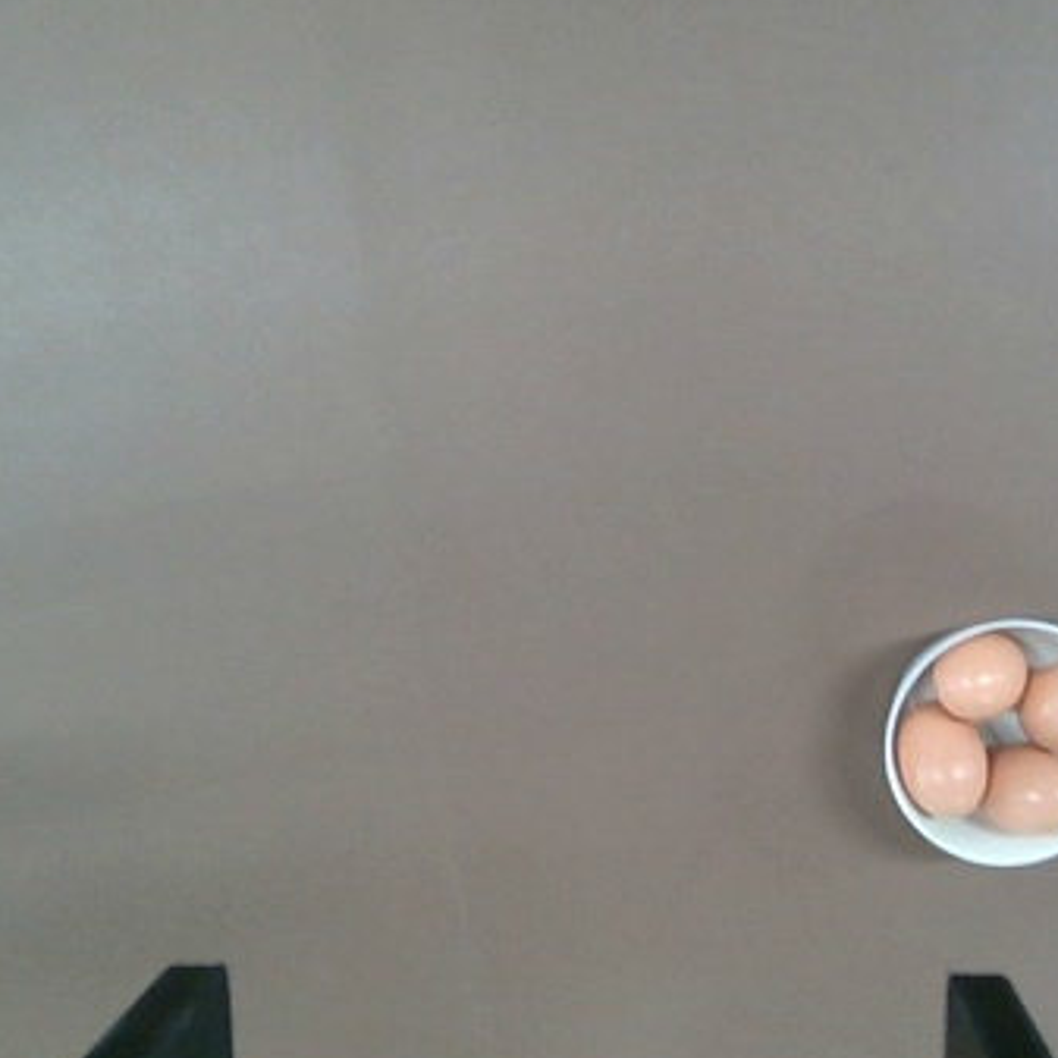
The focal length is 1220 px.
The distance from the camera to the egg near 940,755 is 57 centimetres.
Edge to edge, the egg near 940,755 spans 4 centimetres.
